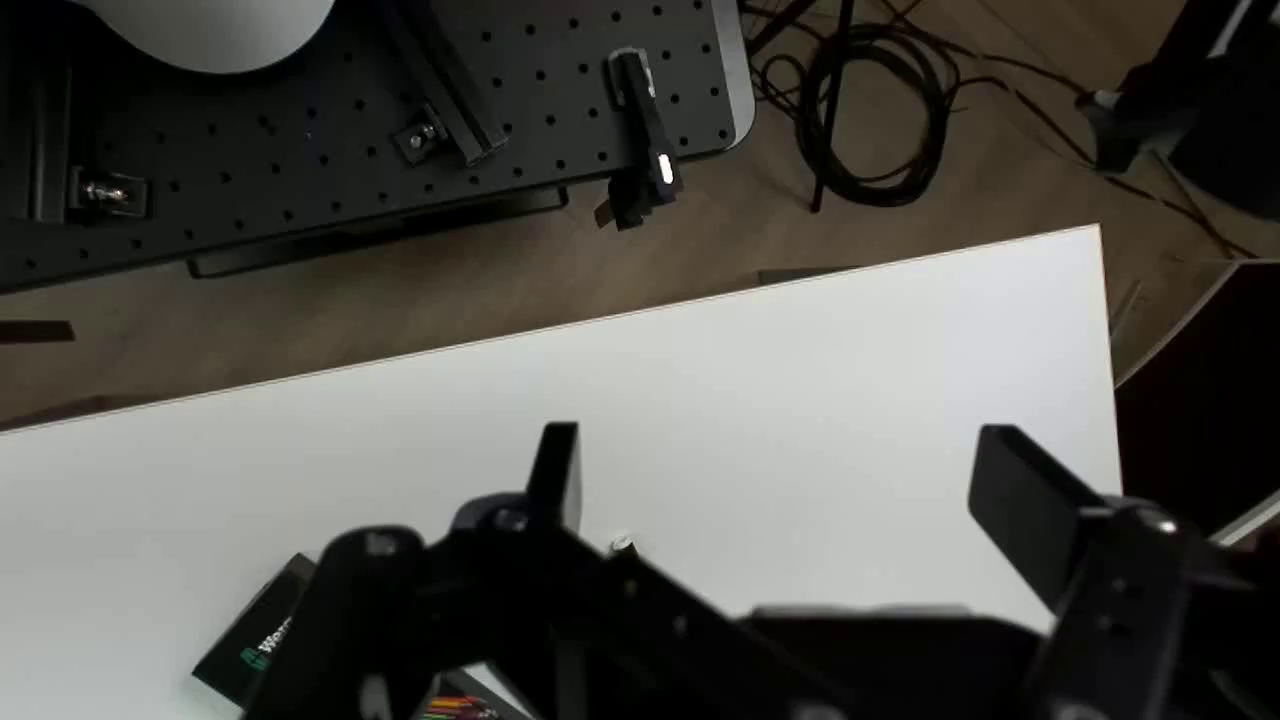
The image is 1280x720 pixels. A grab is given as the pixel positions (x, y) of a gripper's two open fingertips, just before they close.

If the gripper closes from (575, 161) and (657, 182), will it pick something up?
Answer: No

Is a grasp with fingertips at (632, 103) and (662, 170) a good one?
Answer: No

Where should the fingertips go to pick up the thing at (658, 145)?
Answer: [[619, 135], [669, 124]]

